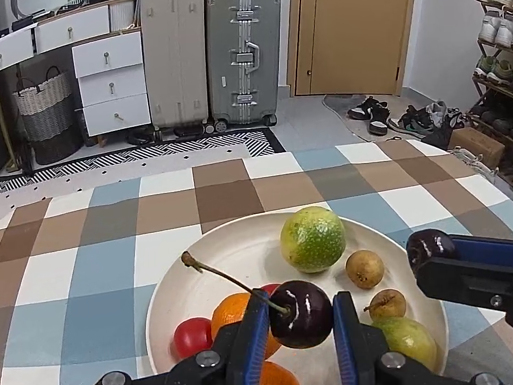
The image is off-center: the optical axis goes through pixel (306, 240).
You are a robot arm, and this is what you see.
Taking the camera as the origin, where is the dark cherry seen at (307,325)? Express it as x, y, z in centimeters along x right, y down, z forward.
(0.3, 4.7, 13.3)
